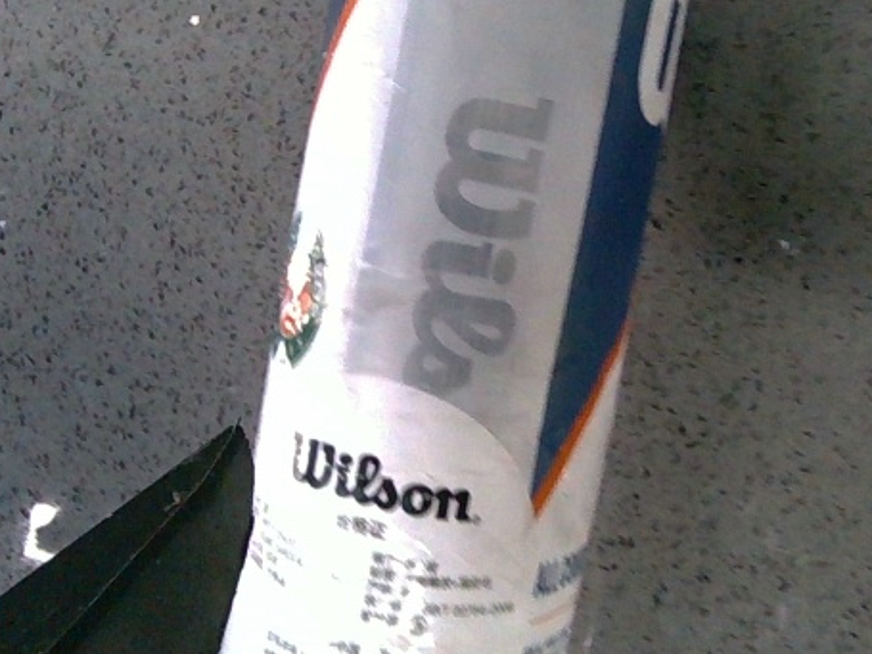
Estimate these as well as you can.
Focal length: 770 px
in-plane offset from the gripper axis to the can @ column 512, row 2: left 0.5 centimetres, up 4.7 centimetres
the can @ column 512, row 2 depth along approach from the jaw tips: 5.4 centimetres
